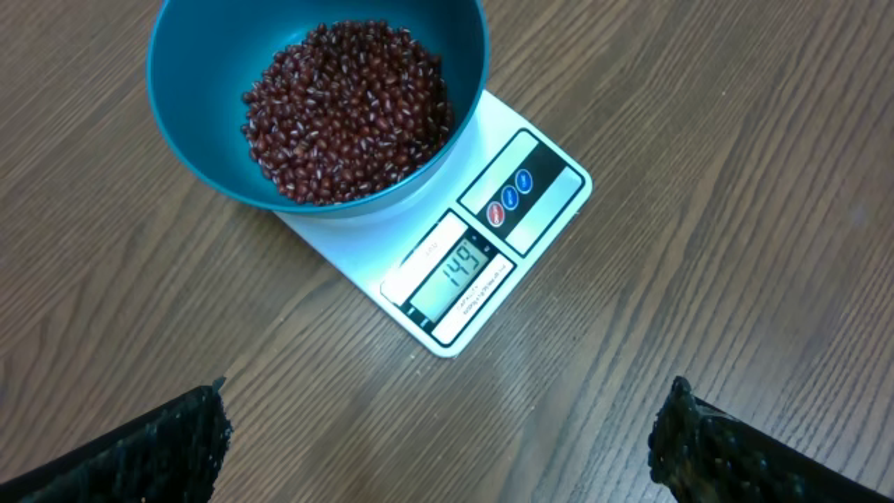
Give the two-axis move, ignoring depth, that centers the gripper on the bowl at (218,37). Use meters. left: 0.131, up: 0.070
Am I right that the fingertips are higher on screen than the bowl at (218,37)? no
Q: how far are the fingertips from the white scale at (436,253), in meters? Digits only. 0.188
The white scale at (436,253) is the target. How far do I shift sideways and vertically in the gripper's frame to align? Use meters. left: 0.007, down: 0.052
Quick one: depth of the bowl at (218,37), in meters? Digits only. 0.255
